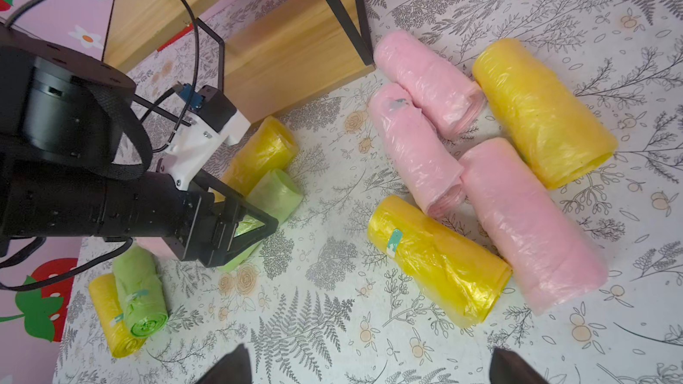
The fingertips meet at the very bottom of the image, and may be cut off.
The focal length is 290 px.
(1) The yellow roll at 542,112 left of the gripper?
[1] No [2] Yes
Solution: 1
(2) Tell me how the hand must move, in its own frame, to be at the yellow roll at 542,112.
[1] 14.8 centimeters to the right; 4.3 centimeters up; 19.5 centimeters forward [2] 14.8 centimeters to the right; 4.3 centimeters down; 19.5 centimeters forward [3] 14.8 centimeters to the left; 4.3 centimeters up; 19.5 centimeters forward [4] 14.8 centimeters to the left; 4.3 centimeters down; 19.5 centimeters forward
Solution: 1
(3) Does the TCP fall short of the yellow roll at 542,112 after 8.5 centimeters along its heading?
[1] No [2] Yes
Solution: 2
